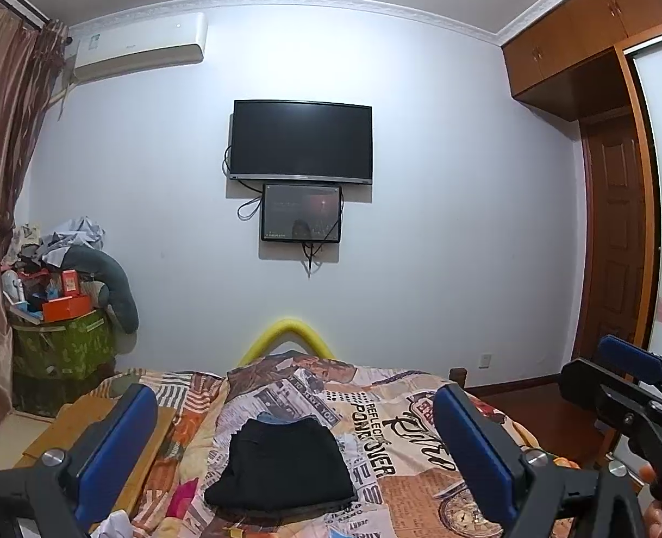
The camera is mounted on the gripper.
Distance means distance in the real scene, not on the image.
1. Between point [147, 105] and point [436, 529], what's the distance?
212.0 cm
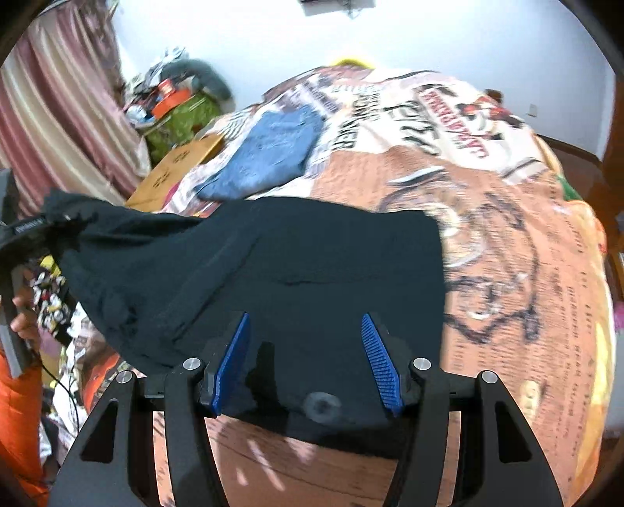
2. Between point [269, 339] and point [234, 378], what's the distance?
7.4 cm
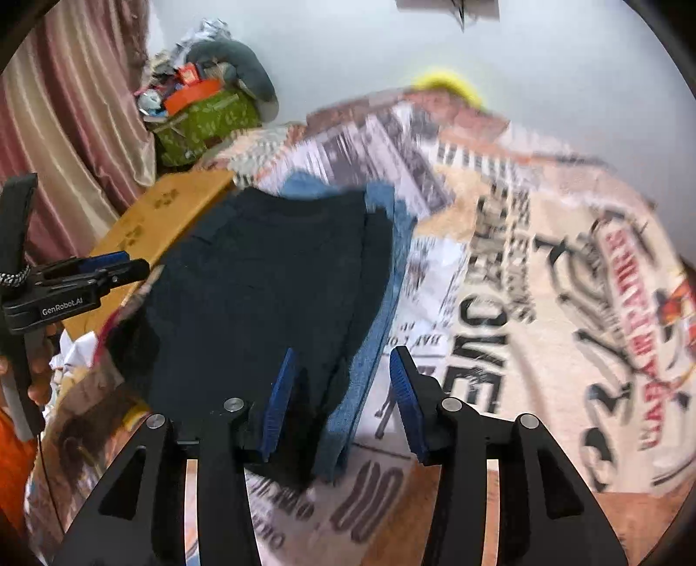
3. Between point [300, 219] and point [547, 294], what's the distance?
24.2 cm
